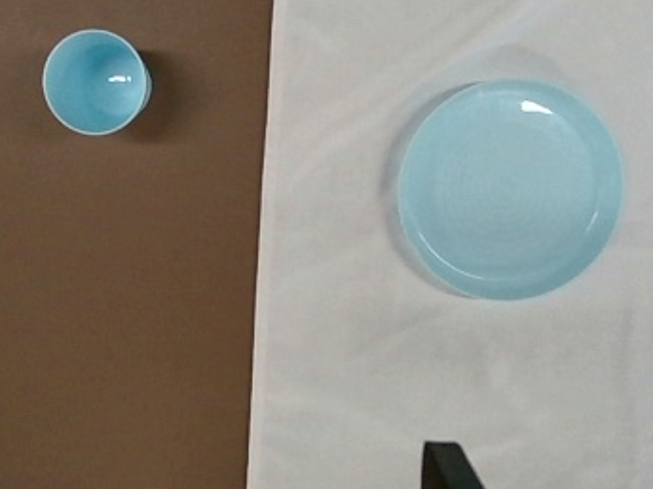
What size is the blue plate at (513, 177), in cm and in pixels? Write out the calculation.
Real size ≈ 18.5 cm
Opposite edges: (399, 189), (621, 189)
Size in pixels = 621 - 399 = 222 px
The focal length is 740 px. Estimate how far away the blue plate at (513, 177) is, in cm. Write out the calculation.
Distance from the camera = focal length · real size / size in pixels = 740 · 18.5 / 222 = 61.7 cm
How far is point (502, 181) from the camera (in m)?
0.613
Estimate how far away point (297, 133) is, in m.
0.617
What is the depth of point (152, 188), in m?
0.626
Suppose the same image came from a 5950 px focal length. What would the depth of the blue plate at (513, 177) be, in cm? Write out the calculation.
Distance from the camera = focal length · real size / size in pixels = 5950 · 18.5 / 222 = 495.8 cm
